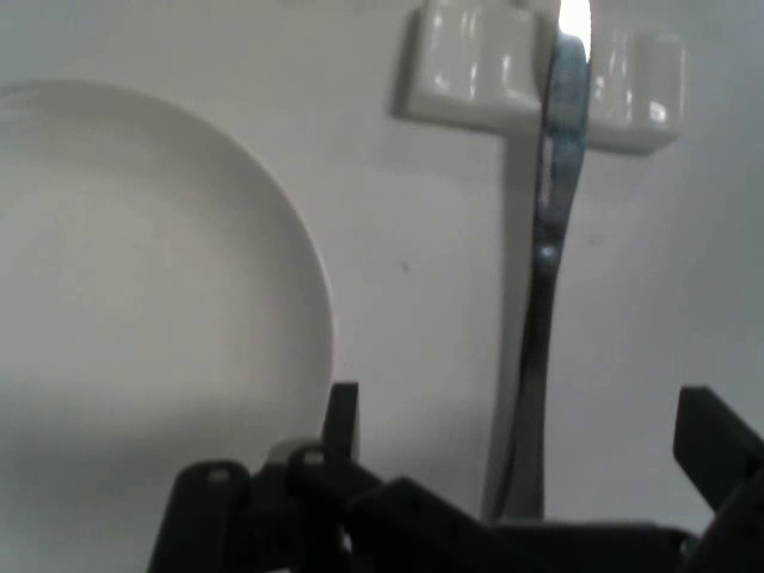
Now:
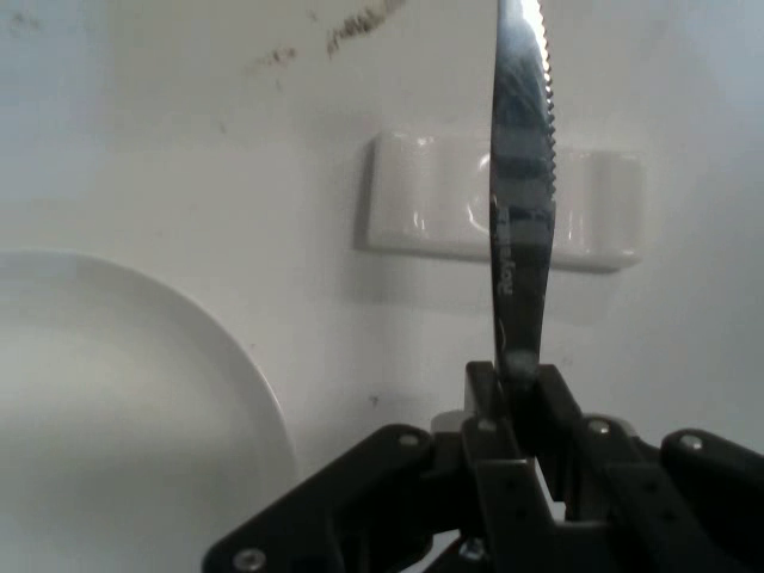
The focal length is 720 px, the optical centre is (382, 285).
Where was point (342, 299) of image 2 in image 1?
[379, 166]
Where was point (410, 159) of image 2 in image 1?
[456, 24]
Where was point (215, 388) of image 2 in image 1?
[253, 243]
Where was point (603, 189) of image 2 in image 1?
[644, 66]
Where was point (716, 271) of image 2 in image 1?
[746, 160]
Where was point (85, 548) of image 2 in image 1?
[116, 396]
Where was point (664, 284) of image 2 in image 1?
[695, 170]
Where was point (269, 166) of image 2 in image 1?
[312, 28]
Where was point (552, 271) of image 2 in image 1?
[587, 151]
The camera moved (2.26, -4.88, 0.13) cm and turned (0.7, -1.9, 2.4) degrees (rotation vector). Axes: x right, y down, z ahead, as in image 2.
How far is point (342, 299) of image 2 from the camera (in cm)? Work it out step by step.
Same point in image 1: (379, 166)
Lens distortion: small
With the camera's turn undone = (379, 166) rotated by (-0.7, 1.9, -2.4) degrees = (398, 175)
Parallax in y = 175 - 299 = -124 px
Pixels from centre = 175 - 285 = -110 px
Depth = (focal length * move down - pixels from centre * move ahead) / parallax = (720 * (-4.88) - (-110) * 0.13) / (-124) = (-3513.6 - (-14.3)) / (-124) = -3499.3 / (-124) = 28.2 cm
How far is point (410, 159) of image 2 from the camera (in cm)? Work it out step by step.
Same point in image 1: (456, 24)
Lens distortion: small
With the camera's turn undone = (456, 24) rotated by (-0.7, 1.9, -2.4) degrees = (469, 30)
Parallax in y = 30 - 159 = -129 px
Pixels from centre = 30 - 285 = -255 px
Depth = (focal length * move down - pixels from centre * move ahead) / parallax = (720 * (-4.88) - (-255) * 0.13) / (-129) = (-3513.6 - (-33.15)) / (-129) = -3480.45 / (-129) = 27.0 cm
